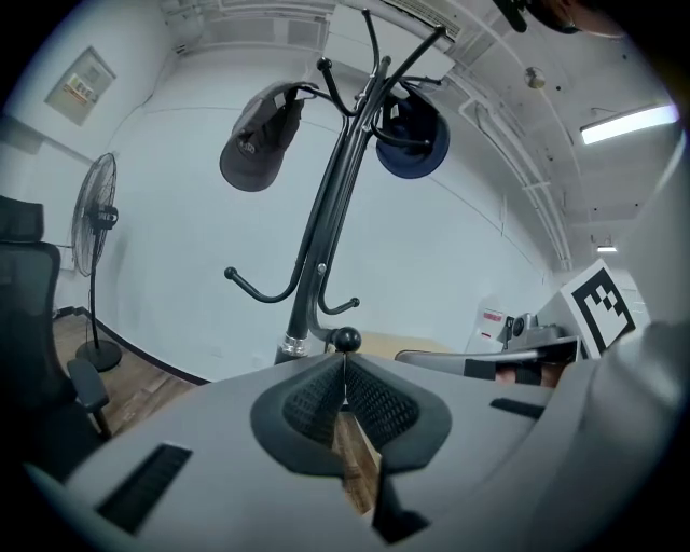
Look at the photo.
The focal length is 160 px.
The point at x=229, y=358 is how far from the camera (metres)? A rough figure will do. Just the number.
0.96
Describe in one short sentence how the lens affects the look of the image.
The wide fisheye lens bends straight lines and leaves the corners dark.
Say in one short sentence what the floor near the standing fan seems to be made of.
It seems to be made of wood or wood-look planks.
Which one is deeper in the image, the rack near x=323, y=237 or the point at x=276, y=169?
point at x=276, y=169
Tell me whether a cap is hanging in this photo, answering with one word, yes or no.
Yes
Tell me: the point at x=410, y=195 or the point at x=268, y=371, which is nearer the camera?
point at x=268, y=371
